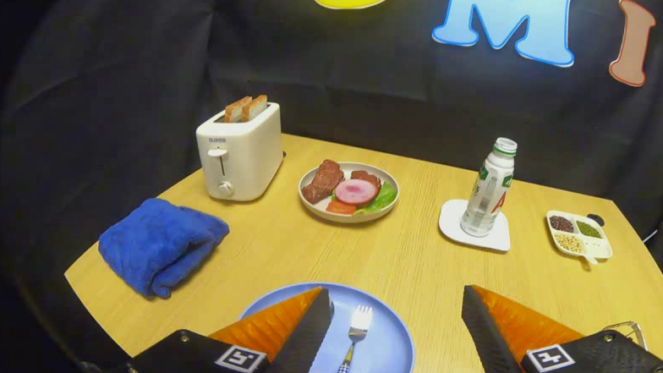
Does the spot at x=360, y=85 or the spot at x=199, y=291 sit farther from the camera? Tell me briefly.
Answer: The spot at x=360, y=85 is deeper.
Does the spot at x=588, y=149 or the spot at x=471, y=348 sit farther from the camera? Tell me briefly.
Answer: The spot at x=588, y=149 is deeper.
Next, the distance between the spot at x=199, y=291 and the spot at x=600, y=188. Tell me briefly.
Answer: They're about 97.6 cm apart.
Let me know whether the spot at x=610, y=167 is farther from the camera than 30 cm. Yes or no?
Answer: yes
Say the depth of the spot at x=600, y=188. Tell me briefly.
Answer: Estimated at 48.1 cm.
distance from camera to the spot at x=284, y=32? Tell me briefly.
Answer: Somewhere near 60.3 cm.
Give me the direct distance from the spot at x=360, y=85 to the spot at x=588, y=149. Tell me briefly.
Answer: Somewhere around 62.2 cm.
